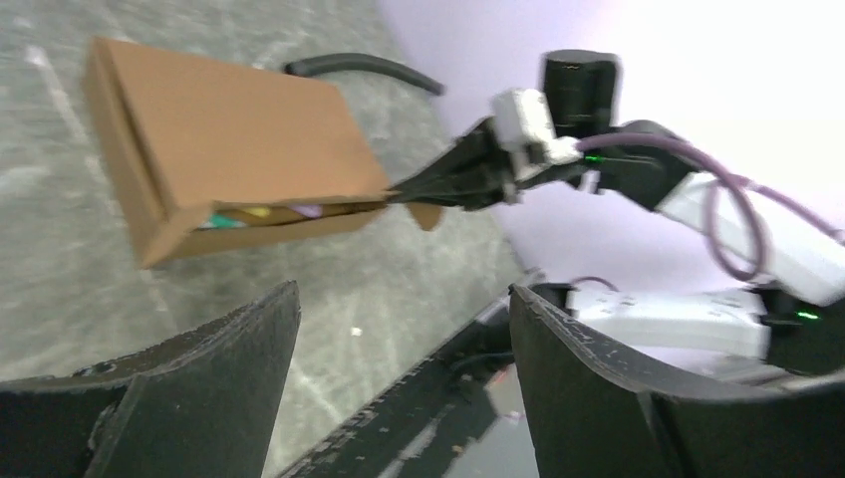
Q: how far are the fingertips from the paper box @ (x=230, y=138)? I need it in millimetres.

around 307 millimetres

